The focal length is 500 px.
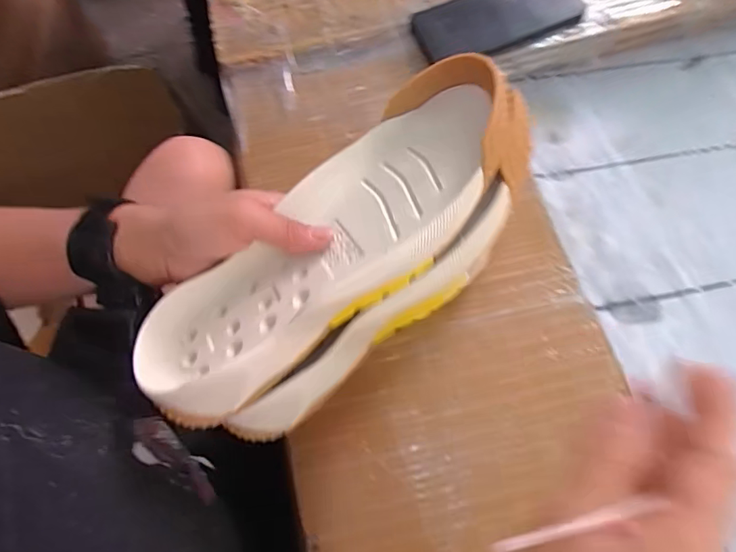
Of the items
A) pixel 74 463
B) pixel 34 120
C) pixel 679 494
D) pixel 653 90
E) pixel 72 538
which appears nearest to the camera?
pixel 679 494

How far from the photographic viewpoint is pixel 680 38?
1.840 feet

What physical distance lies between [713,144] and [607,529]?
46.7 cm

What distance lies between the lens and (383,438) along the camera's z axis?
1.240 ft

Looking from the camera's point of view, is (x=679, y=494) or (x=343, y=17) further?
(x=343, y=17)

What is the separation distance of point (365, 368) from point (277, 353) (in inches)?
6.18

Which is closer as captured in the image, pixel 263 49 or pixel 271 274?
pixel 271 274

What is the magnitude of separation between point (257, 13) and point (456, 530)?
552 mm

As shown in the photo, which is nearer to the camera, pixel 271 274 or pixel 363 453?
pixel 271 274

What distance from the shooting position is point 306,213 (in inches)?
11.42

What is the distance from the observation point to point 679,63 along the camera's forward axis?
0.554m

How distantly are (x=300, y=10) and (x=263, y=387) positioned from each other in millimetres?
468

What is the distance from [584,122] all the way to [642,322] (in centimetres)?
22.6

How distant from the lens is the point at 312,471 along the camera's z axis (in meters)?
0.370

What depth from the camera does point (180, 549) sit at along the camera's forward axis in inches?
10.51

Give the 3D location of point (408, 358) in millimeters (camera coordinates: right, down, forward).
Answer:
(32, 66, 399)

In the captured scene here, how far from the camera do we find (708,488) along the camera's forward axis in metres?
0.181

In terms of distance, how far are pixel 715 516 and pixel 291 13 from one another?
1.902 ft

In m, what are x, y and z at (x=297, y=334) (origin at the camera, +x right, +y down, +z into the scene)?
(-0.035, 0.030, 0.252)

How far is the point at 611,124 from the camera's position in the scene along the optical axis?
52.5 centimetres

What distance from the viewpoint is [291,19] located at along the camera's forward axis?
0.559m

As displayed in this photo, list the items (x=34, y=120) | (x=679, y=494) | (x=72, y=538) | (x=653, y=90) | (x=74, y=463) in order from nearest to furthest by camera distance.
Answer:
(x=679, y=494) → (x=72, y=538) → (x=74, y=463) → (x=653, y=90) → (x=34, y=120)

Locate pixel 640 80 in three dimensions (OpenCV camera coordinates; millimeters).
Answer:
(299, -215, 548)
